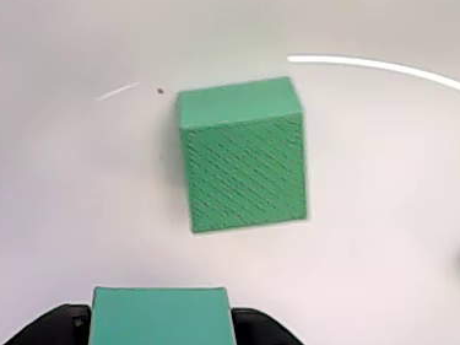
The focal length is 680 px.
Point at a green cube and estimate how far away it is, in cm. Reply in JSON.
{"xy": [242, 130], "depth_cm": 10.7}
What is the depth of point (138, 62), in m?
0.117
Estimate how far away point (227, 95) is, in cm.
11.6
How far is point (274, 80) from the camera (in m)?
0.117
